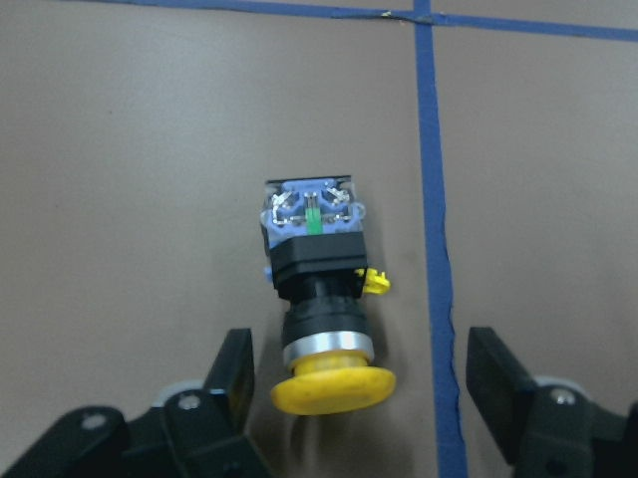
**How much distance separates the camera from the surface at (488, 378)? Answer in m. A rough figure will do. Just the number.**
0.14

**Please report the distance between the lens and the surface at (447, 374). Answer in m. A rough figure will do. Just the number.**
0.17

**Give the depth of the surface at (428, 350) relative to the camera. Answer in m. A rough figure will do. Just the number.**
0.18

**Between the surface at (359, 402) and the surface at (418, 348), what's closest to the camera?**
surface at (359, 402)

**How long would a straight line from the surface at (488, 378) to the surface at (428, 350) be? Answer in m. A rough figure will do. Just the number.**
0.04

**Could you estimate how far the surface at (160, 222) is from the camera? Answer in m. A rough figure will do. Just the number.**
0.20

